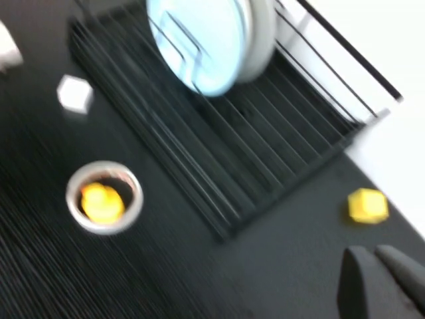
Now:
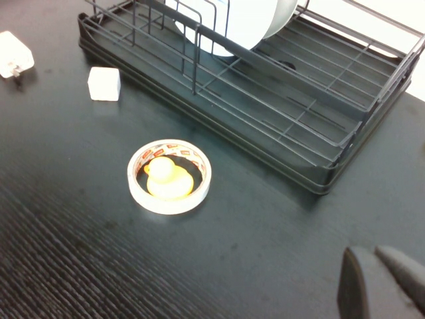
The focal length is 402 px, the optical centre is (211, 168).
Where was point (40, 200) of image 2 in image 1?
out of view
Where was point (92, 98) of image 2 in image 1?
[62, 103]
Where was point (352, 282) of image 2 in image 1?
on the gripper
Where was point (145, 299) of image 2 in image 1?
[53, 299]
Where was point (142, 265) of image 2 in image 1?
[59, 270]
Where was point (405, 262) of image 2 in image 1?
on the gripper
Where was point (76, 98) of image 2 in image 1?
[48, 100]
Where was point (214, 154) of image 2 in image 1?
[150, 184]
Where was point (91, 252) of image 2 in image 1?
[23, 250]
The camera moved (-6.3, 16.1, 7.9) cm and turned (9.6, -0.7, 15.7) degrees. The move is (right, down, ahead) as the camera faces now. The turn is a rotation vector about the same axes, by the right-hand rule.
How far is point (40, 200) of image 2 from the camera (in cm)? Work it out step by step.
Match in image 1: out of view, so can't triangulate
Estimated depth: about 43.5 cm
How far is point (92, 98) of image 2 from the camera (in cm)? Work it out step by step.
Match in image 1: (62, 103)
Lens distortion: small
Without the rotation = (62, 103) rotated by (-9.6, 0.7, -15.7) degrees = (65, 212)
Parallax in y = 212 - 98 = 114 px
Pixels from centre = 212 - 168 = 44 px
Depth = (focal length * move down - pixels from centre * move ahead) / parallax = (402 * 16.1 - 44 * 7.9) / 114 = (6472.2 - 347.6) / 114 = 6124.6 / 114 = 53.7 cm
